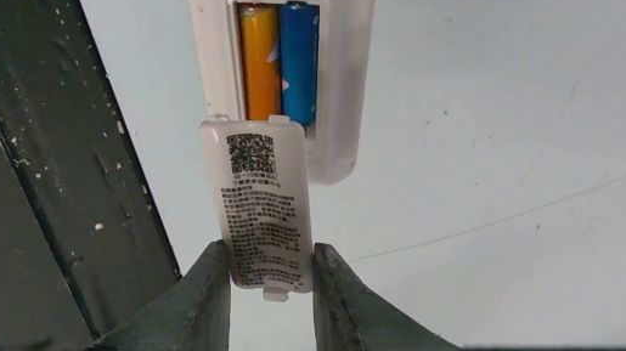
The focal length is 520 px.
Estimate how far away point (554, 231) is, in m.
0.318
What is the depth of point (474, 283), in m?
0.326
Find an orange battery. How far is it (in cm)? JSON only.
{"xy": [258, 16], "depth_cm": 12.6}
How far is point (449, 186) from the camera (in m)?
0.302
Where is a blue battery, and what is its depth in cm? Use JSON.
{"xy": [298, 13], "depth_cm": 12.6}
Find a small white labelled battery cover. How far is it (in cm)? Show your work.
Location: (254, 151)
Edges: (216, 211), (308, 204)
Apparent size = √((308 − 216)² + (211 − 204)²) = 92 px
True size ≈ 2.3 cm
Distance from the camera = focal length × true size ÷ apparent size = 520 × 2.3 ÷ 92 = 13.0 cm
